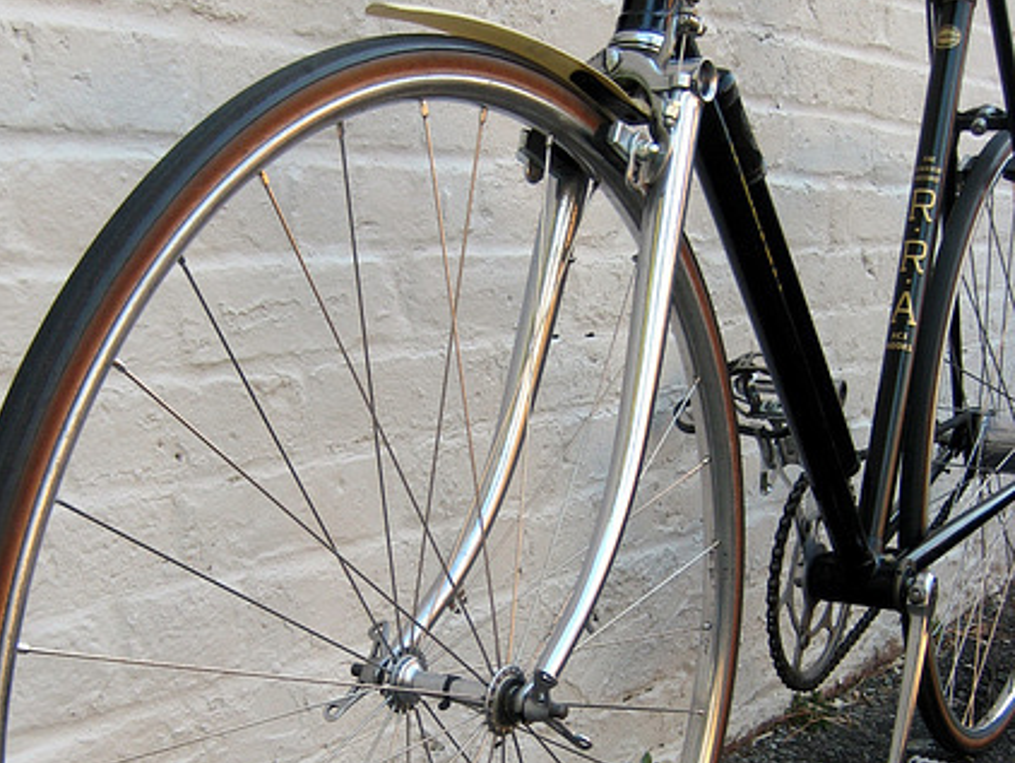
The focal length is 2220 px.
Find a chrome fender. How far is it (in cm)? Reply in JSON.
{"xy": [523, 51], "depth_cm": 117.7}
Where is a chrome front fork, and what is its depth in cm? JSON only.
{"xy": [518, 410], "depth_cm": 126.4}
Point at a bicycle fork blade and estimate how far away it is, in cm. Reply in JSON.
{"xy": [636, 376], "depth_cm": 121.5}
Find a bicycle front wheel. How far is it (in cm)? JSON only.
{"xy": [328, 684], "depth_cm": 133.2}
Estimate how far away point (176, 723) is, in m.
1.365
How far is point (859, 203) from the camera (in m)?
1.914
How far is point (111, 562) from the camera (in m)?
1.307
